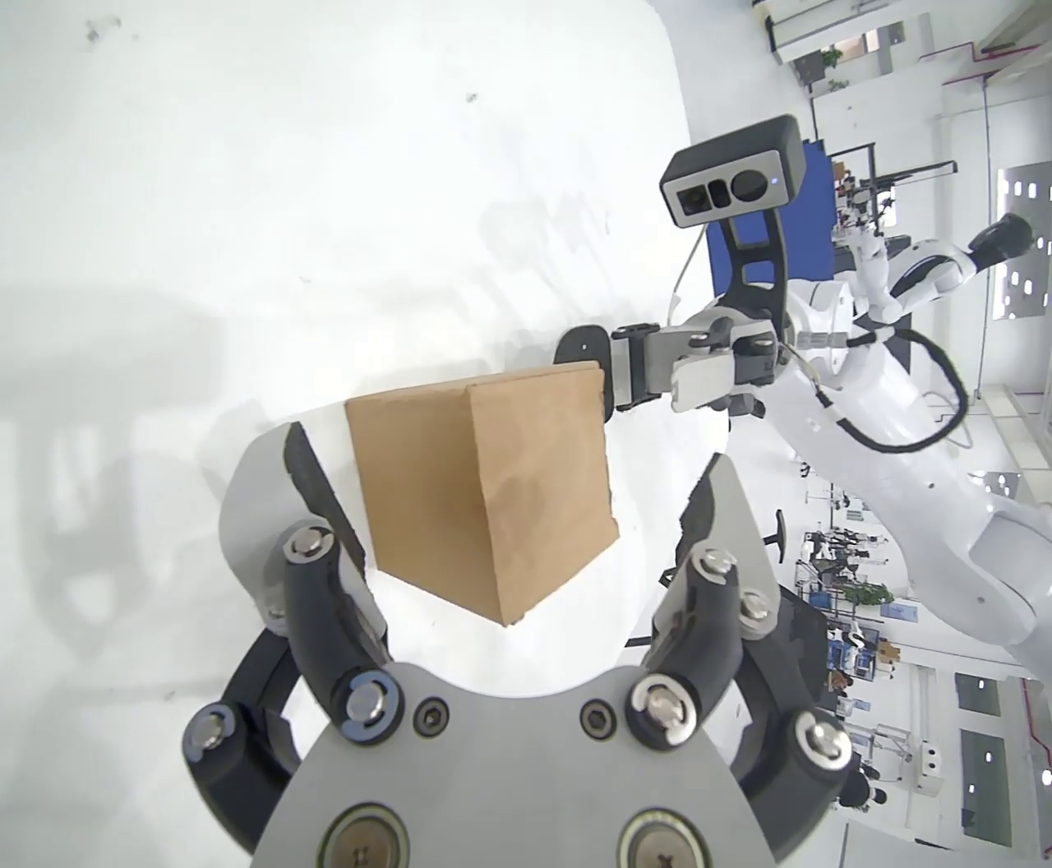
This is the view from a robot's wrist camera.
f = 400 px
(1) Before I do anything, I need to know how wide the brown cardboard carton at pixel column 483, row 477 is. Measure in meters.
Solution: approximately 0.106 m
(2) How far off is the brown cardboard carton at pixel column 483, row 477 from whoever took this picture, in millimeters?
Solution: approximately 121 mm
